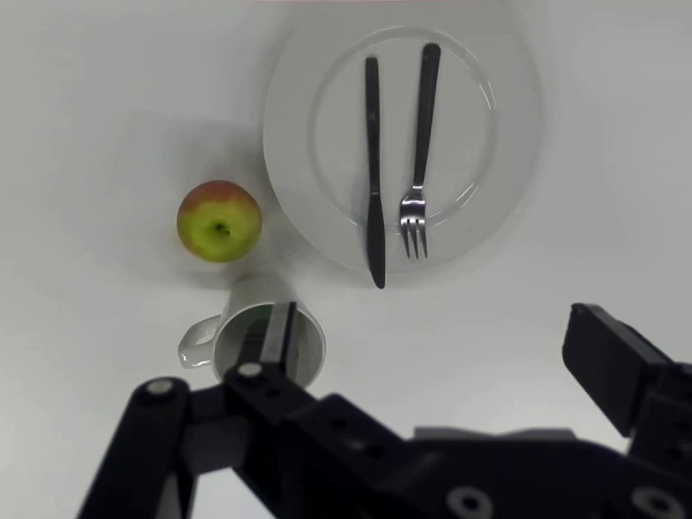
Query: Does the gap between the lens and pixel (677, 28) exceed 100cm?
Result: no
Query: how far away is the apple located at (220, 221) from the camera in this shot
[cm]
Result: 39.7cm
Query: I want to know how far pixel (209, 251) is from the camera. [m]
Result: 0.405m
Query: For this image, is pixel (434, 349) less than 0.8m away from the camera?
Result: yes
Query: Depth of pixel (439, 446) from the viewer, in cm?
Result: 9.8cm
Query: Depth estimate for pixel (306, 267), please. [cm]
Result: 49.1cm
